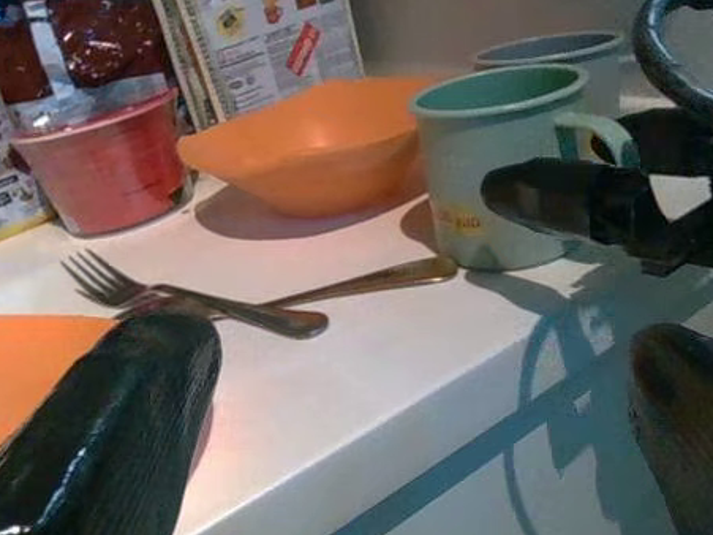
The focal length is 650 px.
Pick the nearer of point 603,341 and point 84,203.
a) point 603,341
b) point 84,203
a) point 603,341
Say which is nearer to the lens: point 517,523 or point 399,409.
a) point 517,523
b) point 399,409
b) point 399,409
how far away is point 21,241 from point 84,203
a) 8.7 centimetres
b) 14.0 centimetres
a) 8.7 centimetres
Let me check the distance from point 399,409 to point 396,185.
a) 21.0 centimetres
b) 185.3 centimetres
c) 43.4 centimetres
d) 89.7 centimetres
a) 21.0 centimetres
